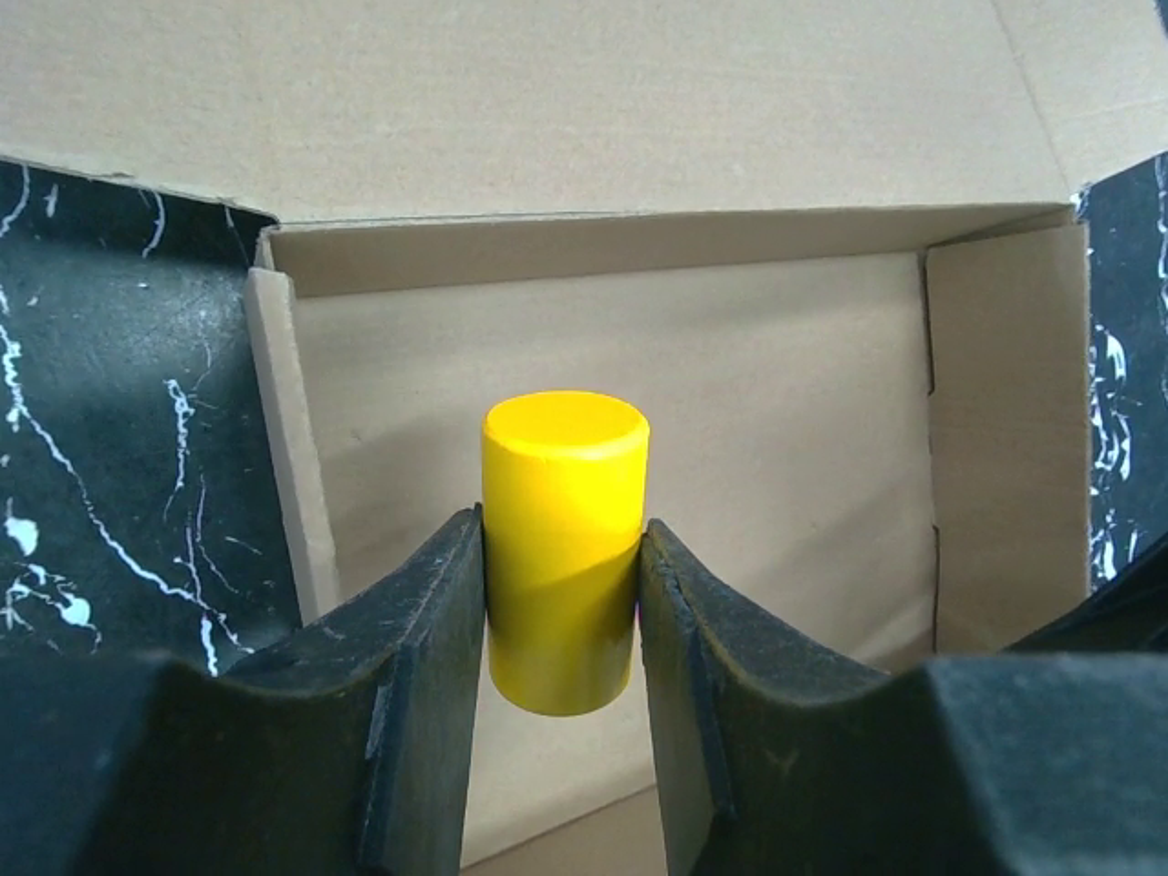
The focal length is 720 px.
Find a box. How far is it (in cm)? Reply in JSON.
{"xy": [776, 223], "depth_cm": 19.7}
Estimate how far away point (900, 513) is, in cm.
29.8
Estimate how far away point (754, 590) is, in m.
0.265
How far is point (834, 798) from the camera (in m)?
0.045
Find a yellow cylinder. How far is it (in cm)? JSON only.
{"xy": [566, 455], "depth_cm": 11.7}
